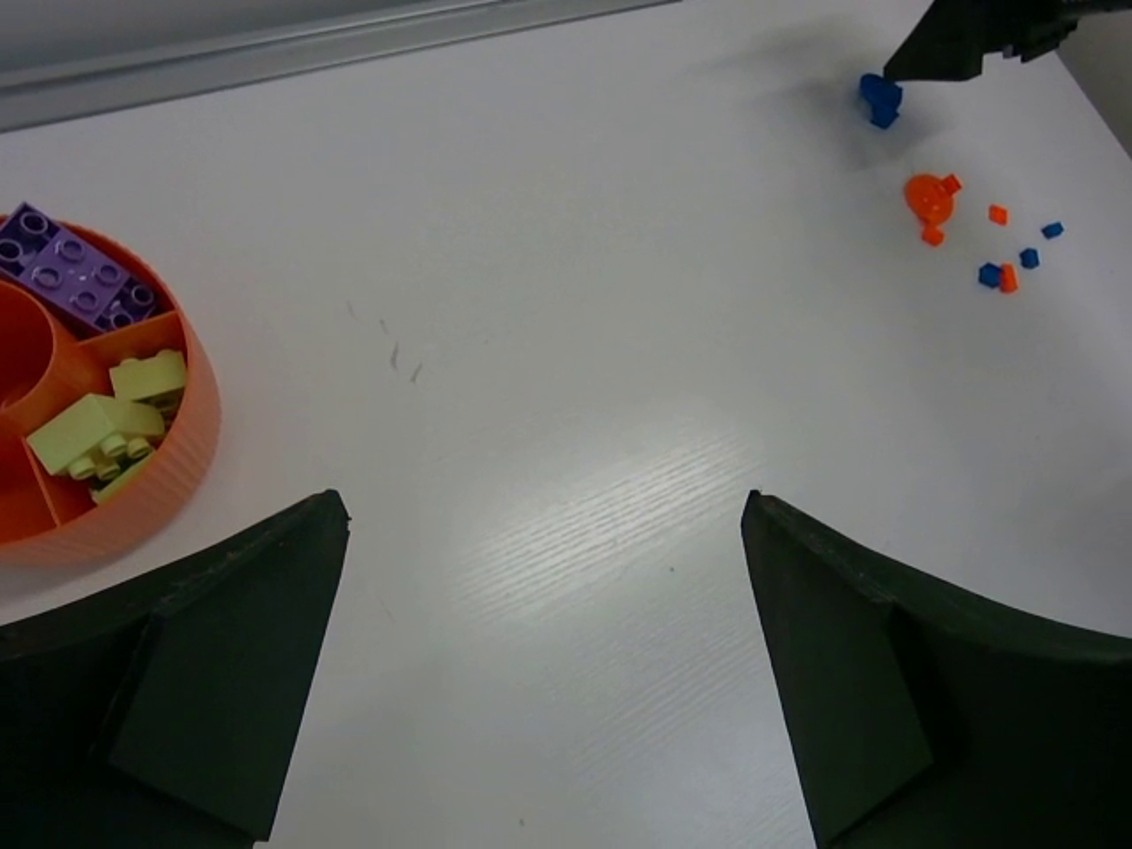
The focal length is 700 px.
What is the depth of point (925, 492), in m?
0.499
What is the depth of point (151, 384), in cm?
31.5
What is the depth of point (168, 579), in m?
0.096
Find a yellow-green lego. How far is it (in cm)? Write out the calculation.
Pixel: (99, 432)
Opposite edges: (48, 473), (145, 405)
Span in pixels = √((145 - 48)² + (473 - 405)²) = 118 px
Real span ≈ 4.7 cm
Distance = focal length × real span / span in pixels = 700 × 4.7 / 118 = 27.9 cm
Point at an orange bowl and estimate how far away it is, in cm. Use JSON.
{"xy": [45, 379], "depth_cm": 26.6}
